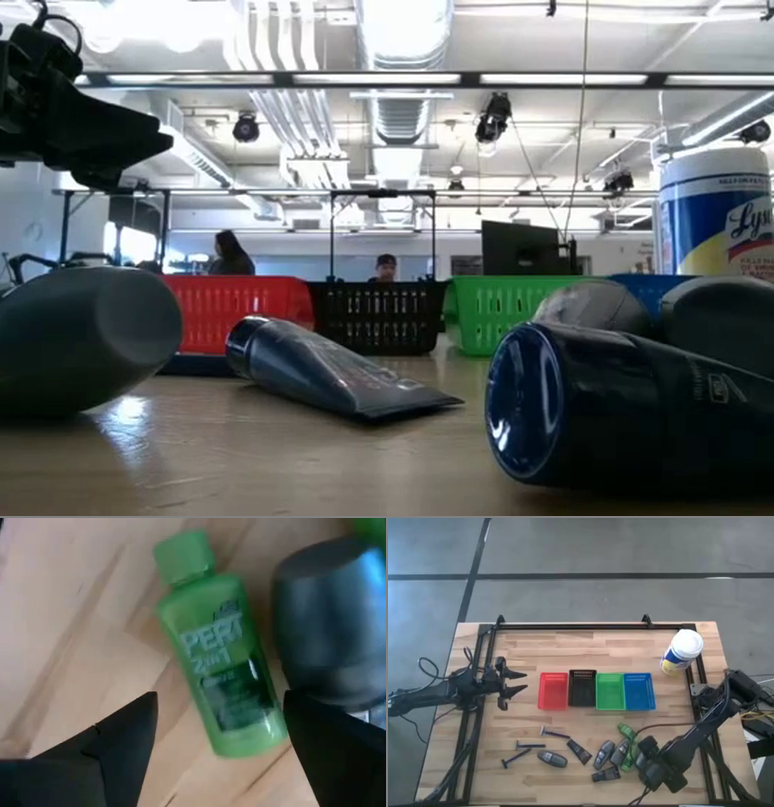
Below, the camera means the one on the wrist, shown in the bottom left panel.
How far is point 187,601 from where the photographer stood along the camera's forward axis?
0.096 meters

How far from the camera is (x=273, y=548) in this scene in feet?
0.348

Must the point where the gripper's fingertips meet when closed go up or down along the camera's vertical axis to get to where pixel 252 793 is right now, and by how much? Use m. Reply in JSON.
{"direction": "down", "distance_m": 0.057}

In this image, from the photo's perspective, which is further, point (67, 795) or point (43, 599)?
point (43, 599)

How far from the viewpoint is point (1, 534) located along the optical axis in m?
0.114

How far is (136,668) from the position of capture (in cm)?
13.0

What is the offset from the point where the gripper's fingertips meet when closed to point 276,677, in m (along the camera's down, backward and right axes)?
(-0.011, -0.016, 0.025)

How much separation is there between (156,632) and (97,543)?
0.146 feet

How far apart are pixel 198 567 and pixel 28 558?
0.077 metres

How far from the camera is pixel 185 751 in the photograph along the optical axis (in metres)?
0.143

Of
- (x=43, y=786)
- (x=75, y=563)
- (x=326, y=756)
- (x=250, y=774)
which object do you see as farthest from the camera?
(x=250, y=774)

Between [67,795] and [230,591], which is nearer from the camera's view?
[67,795]

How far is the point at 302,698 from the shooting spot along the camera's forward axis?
9.5 cm

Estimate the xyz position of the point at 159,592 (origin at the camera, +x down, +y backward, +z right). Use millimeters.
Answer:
(-31, -116, -15)

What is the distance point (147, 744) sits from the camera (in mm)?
91

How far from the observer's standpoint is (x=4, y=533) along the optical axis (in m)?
0.114

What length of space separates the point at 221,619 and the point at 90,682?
7.8 centimetres

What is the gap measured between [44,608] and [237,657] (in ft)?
0.305

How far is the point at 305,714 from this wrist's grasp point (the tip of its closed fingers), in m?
0.032

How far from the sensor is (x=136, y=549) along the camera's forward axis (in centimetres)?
11.1

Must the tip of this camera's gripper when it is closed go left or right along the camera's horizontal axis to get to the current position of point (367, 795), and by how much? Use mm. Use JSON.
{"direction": "right", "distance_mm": 27}

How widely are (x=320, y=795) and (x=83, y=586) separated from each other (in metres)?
0.124

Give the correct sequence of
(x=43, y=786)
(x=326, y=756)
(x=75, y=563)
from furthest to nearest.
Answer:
(x=75, y=563)
(x=326, y=756)
(x=43, y=786)

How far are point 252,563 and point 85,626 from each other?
3.22 inches

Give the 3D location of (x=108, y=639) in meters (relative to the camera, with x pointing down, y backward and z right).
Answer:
(-0.011, -0.126, -0.040)

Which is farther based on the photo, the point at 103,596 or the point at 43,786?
the point at 103,596

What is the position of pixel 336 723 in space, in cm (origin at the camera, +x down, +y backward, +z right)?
(1.8, -7.3, 4.1)
